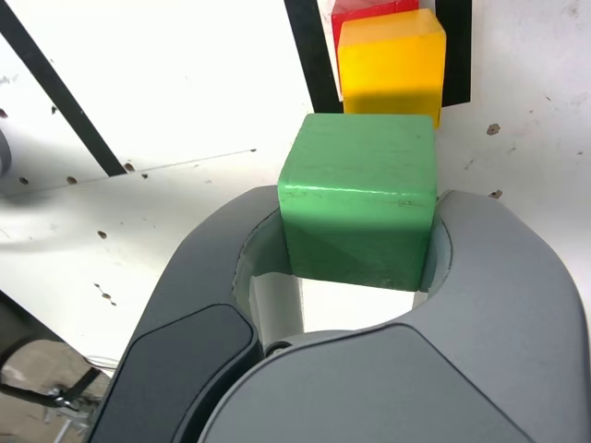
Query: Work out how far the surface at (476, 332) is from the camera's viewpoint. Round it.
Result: about 6 centimeters
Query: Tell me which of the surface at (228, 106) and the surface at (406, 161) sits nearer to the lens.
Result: the surface at (406, 161)
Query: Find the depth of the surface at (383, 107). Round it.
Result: about 15 centimeters
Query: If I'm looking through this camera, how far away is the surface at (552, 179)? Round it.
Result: about 25 centimeters
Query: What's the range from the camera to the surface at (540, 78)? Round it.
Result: about 21 centimeters
